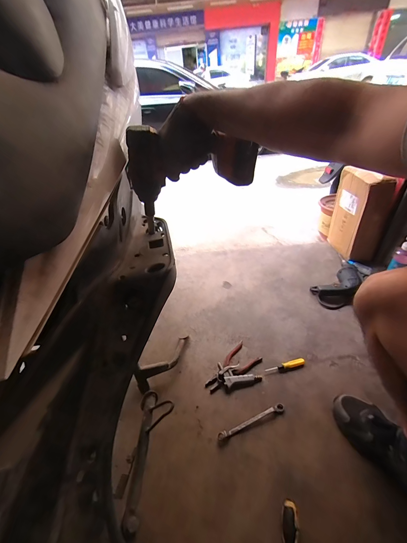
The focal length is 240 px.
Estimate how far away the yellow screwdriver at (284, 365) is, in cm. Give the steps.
Edges: (264, 372), (305, 362)
Physical size parallel to the image plane ≈ 12.8 cm
Size in the image = √((305 - 264)² + (372 - 362)²) = 42 px
Distance from the camera = focal length × physical size / size in the image = 240 × 12.8 / 42 = 73.1 cm
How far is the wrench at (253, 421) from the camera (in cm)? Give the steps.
Edges: (217, 438), (284, 406)
Physical size parallel to the image plane ≈ 19.2 cm
Size in the image = √((284 - 217)² + (438 - 406)²) = 74 px
Distance from the camera = focal length × physical size / size in the image = 240 × 19.2 / 74 = 62.3 cm
